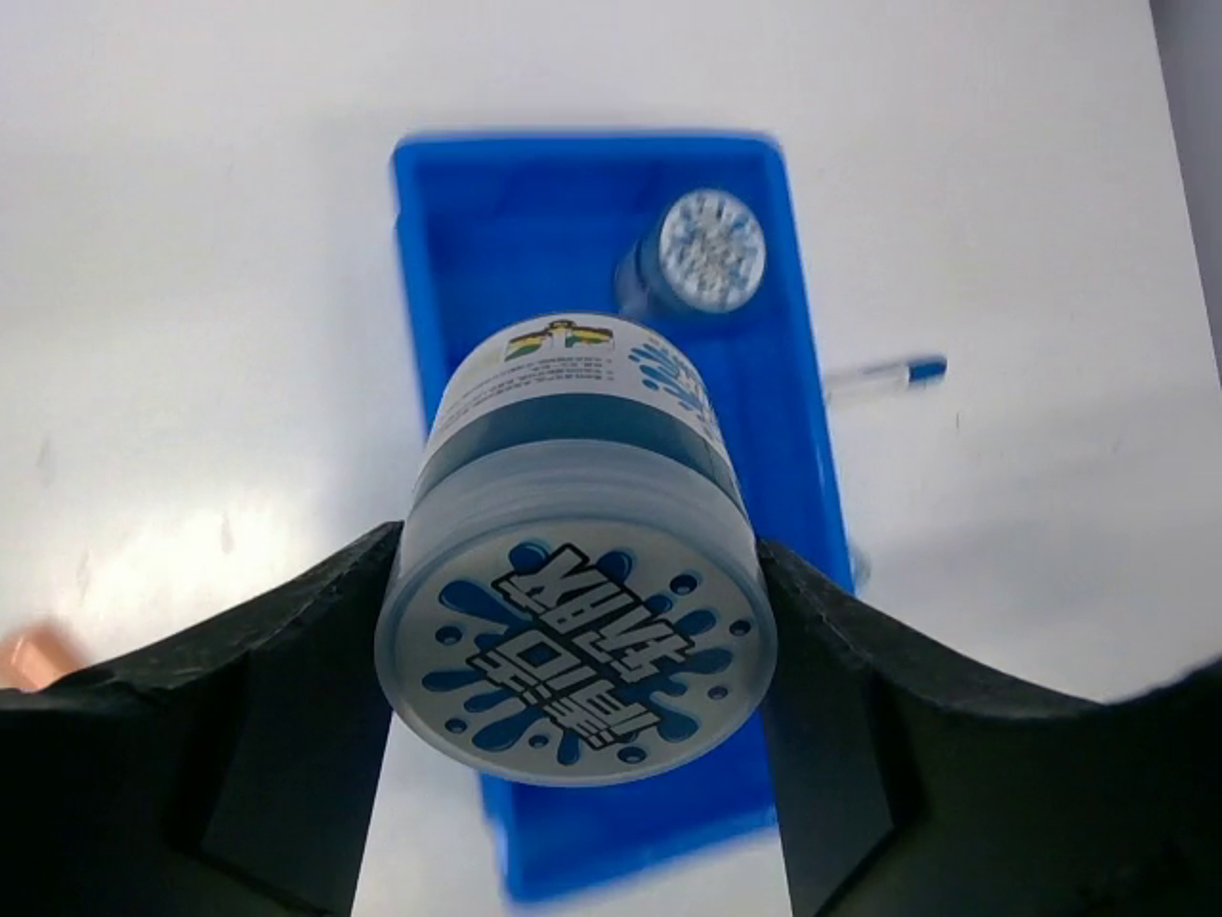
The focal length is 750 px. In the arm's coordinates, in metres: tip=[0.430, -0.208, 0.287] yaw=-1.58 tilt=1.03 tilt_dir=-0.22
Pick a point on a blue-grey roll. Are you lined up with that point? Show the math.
Blue-grey roll: at (573, 556)
Spot straight below the gripper: (580, 549)
Error right in the picture ≈ -0.013 m
Error up in the picture ≈ -0.001 m
Picture right, in the arm's axes = (cos(yaw), sin(yaw)) = (cos(-1.58), sin(-1.58)) = (-0.009, -1.000)
Picture up, in the arm's axes = (-sin(yaw), cos(yaw)) = (1.000, -0.009)
Move = error right × picture right + error up × picture up = -0.013 × (-0.009, -1.000) + (-0.001) × (1.000, -0.009) = (-0.001, 0.013) m
New position = tip + move = (0.430, -0.208) + (-0.001, 0.013) = (0.429, -0.195) m
Length of the move = √((-0.001)² + 0.013²) = 0.013 m
Lined up (within 0.02 m)? 0.013 < 0.02, so yes
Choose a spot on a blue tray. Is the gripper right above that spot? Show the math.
Blue tray: at (480, 251)
Spot straight below the gripper: (580, 549)
Error right in the picture ≈ 0.016 m (measured in the arm's xy plane; from this camera angle, the point appears left of the landing spot)
Error up in the picture ≈ 0.164 m
Picture right, in the arm's axes = (cos(yaw), sin(yaw)) = (cos(-1.58), sin(-1.58)) = (-0.009, -1.000)
Picture up, in the arm's axes = (-sin(yaw), cos(yaw)) = (1.000, -0.009)
Move = error right × picture right + error up × picture up = 0.016 × (-0.009, -1.000) + 0.164 × (1.000, -0.009) = (0.164, -0.017) m
New position = tip + move = (0.430, -0.208) + (0.164, -0.017) = (0.594, -0.225) m
Length of the move = √(0.164² + (-0.017)²) = 0.165 m
Lined up (within 0.02 m)? 0.165 ≥ 0.02, so no
